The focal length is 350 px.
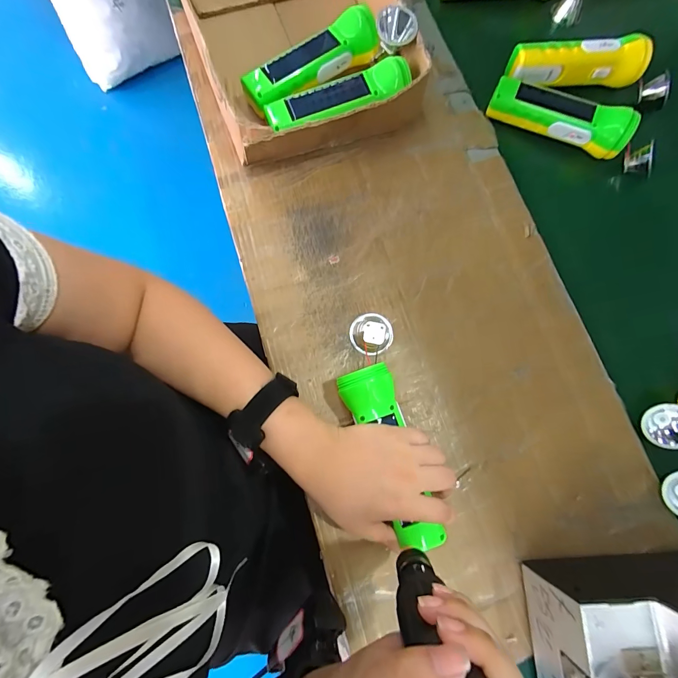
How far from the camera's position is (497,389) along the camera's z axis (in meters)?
0.358

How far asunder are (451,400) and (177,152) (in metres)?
1.562

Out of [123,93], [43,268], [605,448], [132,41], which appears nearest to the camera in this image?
[43,268]

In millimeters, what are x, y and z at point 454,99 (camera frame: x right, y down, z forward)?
(149, -308, 444)

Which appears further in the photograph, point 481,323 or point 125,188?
point 125,188

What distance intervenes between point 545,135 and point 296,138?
309 millimetres

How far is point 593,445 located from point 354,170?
0.396 meters

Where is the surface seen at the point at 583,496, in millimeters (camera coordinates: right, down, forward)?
(240, 155, 339)

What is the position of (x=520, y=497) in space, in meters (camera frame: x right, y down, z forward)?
(0.177, 0.154, 0.336)

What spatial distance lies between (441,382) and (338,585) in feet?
0.695

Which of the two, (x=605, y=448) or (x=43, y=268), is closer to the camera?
(x=43, y=268)

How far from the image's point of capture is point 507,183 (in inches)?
16.35

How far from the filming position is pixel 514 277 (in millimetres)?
390

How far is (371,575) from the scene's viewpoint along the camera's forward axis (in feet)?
1.042

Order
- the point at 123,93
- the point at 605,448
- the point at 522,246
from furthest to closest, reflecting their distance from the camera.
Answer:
the point at 123,93 > the point at 522,246 > the point at 605,448

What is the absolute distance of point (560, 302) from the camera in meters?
0.385

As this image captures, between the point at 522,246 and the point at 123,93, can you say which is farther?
the point at 123,93

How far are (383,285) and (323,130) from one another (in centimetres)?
20.0

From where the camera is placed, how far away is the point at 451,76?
1.481 ft

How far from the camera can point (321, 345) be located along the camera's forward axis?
36.1cm

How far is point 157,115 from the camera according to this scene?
1313mm

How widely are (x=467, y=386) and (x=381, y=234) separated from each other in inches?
7.56

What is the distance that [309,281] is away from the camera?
0.377 m
